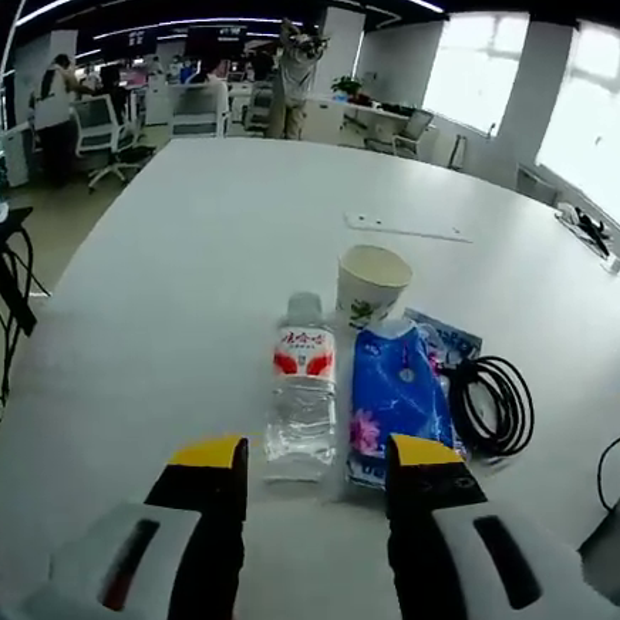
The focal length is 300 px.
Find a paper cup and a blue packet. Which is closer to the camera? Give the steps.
Paper cup: pixel (359, 285), depth ≈ 26.9 cm
Blue packet: pixel (397, 394), depth ≈ 23.6 cm
Comparison: 23.6 < 26.9
Closer: blue packet
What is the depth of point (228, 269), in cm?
36.8
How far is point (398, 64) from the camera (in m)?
3.997
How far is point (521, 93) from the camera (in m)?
1.971
